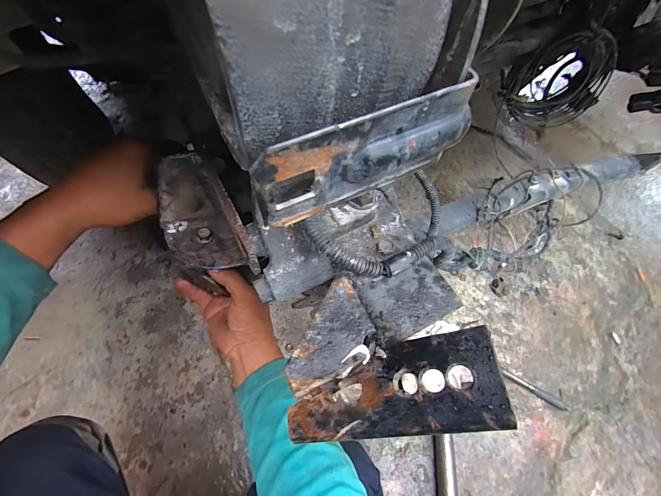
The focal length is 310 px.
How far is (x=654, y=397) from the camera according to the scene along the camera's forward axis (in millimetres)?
690

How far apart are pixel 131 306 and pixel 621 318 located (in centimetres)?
118.7

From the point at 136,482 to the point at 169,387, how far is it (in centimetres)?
16.5

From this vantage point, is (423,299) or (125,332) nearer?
(423,299)

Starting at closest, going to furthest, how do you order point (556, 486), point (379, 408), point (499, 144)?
point (379, 408), point (556, 486), point (499, 144)

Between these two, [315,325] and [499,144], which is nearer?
[315,325]

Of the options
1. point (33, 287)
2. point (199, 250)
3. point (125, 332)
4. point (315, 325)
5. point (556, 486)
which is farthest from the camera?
point (125, 332)

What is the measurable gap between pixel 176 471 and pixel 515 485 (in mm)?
638

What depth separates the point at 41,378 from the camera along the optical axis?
0.672 m

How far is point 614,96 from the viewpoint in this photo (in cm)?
105.0

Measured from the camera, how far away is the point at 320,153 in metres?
0.105

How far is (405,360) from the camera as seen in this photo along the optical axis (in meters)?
0.189

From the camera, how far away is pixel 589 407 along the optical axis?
66.9cm

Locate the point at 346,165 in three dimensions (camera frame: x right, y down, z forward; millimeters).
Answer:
(6, -31, 116)

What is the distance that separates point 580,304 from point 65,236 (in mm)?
968

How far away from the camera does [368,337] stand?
0.670ft

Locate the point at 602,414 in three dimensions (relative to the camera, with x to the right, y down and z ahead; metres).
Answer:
(0.582, 0.355, 0.669)

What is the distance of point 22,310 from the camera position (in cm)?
26.1

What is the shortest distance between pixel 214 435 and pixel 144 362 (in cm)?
22.6

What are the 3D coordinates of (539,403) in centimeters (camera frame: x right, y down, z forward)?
(42.2, 31.3, 63.0)

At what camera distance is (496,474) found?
0.577m

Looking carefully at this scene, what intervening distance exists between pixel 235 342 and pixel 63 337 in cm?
61.6

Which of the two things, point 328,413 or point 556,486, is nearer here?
point 328,413
